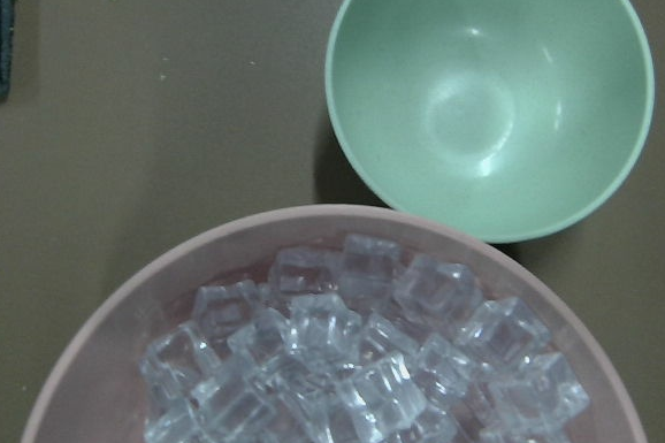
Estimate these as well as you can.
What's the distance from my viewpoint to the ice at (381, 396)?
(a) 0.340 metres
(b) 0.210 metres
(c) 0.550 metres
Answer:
(b) 0.210 metres
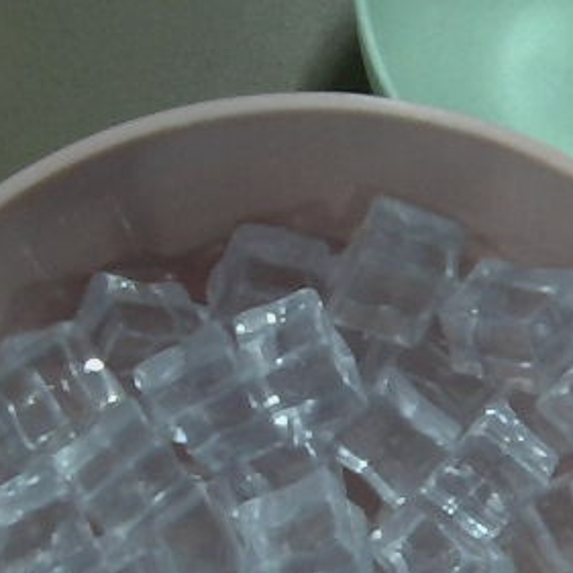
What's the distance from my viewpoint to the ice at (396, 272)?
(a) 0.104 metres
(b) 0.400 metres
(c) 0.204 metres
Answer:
(c) 0.204 metres
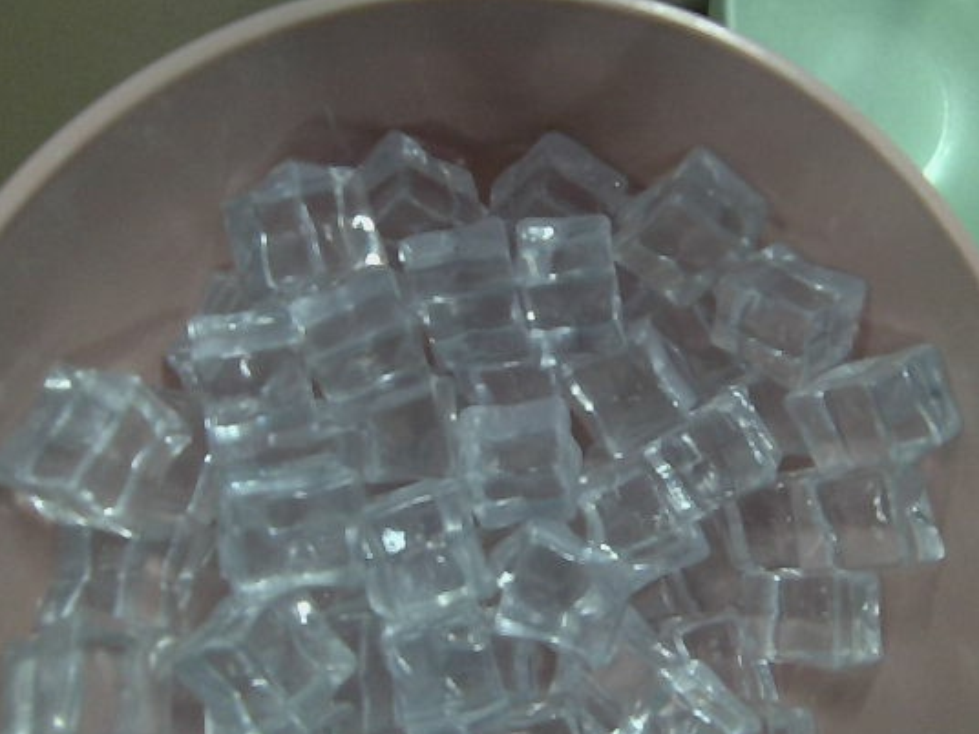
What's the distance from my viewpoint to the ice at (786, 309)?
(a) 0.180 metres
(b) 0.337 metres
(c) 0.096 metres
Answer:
(a) 0.180 metres
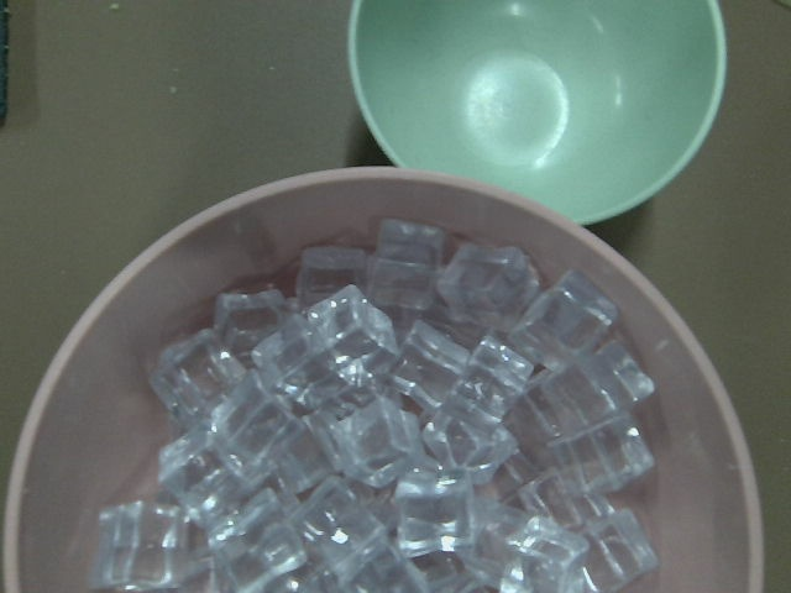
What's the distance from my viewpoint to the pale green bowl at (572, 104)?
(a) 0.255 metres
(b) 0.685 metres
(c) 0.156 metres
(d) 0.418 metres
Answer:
(a) 0.255 metres
